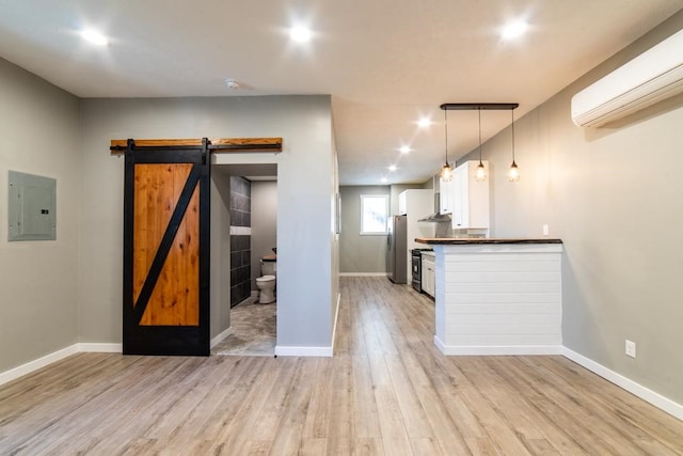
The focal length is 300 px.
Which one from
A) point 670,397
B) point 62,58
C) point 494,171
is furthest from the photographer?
point 494,171

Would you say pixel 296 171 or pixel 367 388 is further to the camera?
pixel 296 171

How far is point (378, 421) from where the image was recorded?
2.03m

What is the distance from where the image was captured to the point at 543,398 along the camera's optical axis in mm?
2287

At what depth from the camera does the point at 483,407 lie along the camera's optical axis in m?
2.18

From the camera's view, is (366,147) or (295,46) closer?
(295,46)

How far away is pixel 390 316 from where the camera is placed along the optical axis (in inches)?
182

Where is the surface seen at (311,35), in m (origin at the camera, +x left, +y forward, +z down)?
(0.23, 2.25, -1.42)

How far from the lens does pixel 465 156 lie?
221 inches

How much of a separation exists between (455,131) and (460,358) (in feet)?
9.92

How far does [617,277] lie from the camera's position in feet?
8.30

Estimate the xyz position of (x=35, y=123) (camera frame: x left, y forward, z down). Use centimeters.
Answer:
(283, 281, -97)

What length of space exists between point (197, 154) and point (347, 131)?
6.71ft

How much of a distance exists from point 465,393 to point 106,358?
3430mm

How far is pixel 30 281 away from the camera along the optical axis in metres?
2.75

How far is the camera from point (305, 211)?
3174mm

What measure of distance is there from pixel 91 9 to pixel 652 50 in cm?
369

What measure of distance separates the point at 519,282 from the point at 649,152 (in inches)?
59.8

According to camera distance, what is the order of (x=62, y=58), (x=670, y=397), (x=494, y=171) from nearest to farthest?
(x=670, y=397), (x=62, y=58), (x=494, y=171)

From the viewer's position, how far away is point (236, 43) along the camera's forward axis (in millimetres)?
2334

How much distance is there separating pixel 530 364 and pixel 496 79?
274 centimetres

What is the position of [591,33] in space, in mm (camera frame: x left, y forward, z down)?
(-1829, 2219, -1420)
